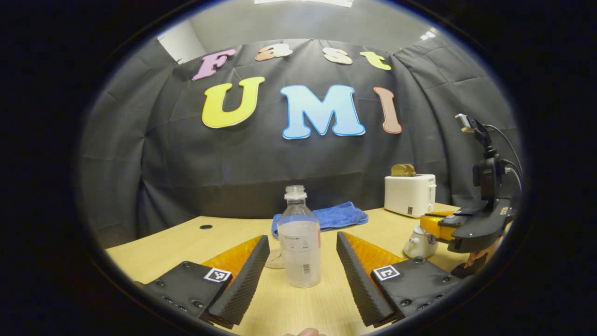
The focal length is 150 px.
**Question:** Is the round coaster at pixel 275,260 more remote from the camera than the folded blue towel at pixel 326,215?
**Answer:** no

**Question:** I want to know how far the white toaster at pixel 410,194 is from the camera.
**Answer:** Somewhere near 42.4 cm.

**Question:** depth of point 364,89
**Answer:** The camera is 64.9 cm from point 364,89.

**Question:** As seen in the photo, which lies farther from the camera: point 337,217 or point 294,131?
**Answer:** That would be point 294,131.

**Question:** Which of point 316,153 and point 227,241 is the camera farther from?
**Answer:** Point 316,153 is deeper.

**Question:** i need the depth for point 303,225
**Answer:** Looks like 18.3 cm.

